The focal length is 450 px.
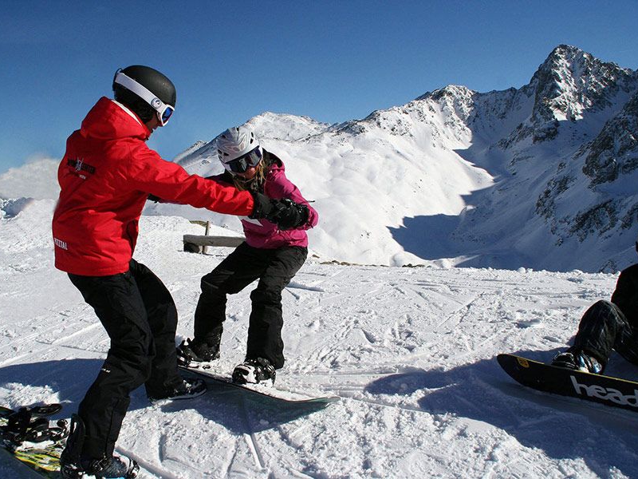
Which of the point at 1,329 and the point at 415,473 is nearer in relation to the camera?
the point at 415,473

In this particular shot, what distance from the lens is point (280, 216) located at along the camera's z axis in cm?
300

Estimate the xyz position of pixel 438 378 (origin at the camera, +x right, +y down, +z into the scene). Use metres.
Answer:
(0.95, 1.11, 3.63)

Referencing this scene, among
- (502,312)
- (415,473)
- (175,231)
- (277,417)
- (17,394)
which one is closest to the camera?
(415,473)

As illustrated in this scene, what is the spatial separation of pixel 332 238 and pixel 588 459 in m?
62.4

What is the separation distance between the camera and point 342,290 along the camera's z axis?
6652 millimetres

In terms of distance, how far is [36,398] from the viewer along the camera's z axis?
3571 mm

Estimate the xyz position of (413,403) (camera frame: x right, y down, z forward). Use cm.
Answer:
(67, 117, 322)

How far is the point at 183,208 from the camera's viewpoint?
5272cm

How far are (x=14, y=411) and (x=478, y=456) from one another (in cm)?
317

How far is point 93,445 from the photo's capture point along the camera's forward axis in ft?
7.96

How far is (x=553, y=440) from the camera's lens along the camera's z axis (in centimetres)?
275

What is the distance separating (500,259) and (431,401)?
245ft

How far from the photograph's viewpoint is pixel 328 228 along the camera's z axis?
6659cm

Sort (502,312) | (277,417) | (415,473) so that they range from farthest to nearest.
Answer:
(502,312) → (277,417) → (415,473)

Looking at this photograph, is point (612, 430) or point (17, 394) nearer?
point (612, 430)

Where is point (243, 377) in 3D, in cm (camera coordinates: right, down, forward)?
(-56, 101, 328)

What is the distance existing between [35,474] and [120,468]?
53cm

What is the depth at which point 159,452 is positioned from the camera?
2774 mm

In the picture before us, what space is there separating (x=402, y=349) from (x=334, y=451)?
1.71m

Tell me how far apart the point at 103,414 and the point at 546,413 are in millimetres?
2780

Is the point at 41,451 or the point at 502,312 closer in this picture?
the point at 41,451

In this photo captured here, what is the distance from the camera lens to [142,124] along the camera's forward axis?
261 centimetres
